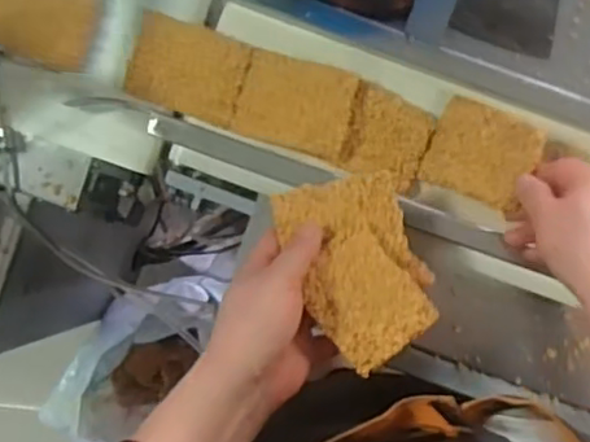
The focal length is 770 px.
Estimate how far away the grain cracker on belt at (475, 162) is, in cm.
57.9
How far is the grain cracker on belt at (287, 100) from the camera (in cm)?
59.7
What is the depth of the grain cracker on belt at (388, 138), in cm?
59.7
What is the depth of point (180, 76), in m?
0.599
